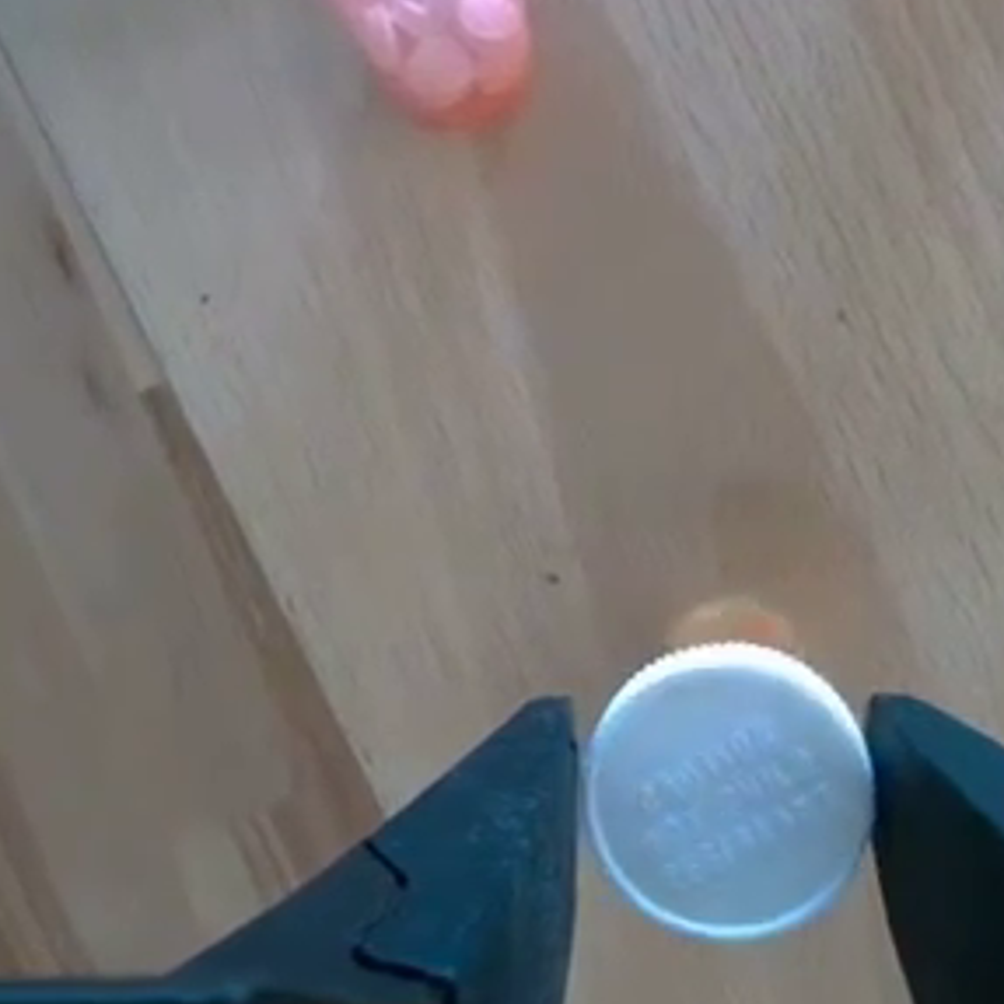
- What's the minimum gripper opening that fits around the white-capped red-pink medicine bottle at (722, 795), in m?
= 0.026
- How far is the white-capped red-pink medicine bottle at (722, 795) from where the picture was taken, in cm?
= 9.8
